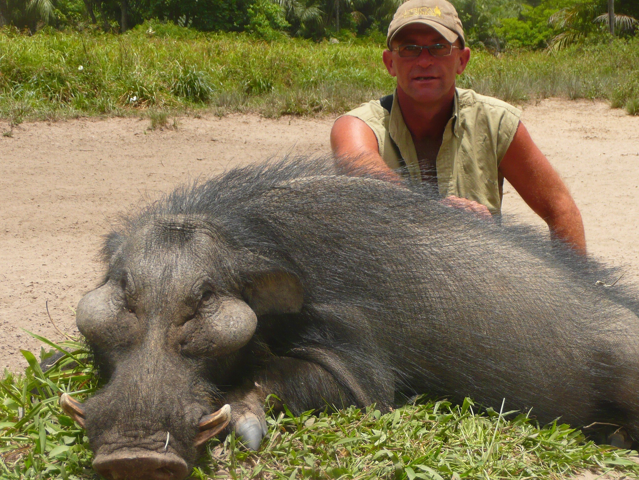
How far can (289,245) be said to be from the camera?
2538 millimetres

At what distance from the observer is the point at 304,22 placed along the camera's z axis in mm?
34957

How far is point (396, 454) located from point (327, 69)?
1036 centimetres

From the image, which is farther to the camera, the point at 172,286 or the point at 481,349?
the point at 481,349

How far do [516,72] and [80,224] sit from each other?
29.7ft

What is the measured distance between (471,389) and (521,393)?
202mm

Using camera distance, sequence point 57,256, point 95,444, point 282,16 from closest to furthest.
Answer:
1. point 95,444
2. point 57,256
3. point 282,16

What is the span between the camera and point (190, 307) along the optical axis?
222 centimetres

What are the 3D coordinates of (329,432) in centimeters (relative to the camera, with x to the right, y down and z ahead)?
(4, 67, 232)

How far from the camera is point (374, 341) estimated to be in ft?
8.45

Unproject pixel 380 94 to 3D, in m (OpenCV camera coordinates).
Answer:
(0.90, -2.13, 9.84)

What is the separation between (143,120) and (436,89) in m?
6.01

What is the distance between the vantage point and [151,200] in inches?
231

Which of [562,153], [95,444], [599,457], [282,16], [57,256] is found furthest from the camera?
[282,16]

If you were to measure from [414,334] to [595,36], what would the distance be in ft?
66.2

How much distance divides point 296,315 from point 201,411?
1.99 feet

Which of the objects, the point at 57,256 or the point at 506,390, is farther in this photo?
the point at 57,256

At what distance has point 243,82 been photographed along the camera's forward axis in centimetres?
1038

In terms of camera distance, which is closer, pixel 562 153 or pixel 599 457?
pixel 599 457

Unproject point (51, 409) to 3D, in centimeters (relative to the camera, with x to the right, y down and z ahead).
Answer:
(-98, 62, 248)

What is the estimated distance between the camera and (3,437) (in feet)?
7.63

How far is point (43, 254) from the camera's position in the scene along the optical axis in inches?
195

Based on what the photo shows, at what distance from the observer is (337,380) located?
8.18ft
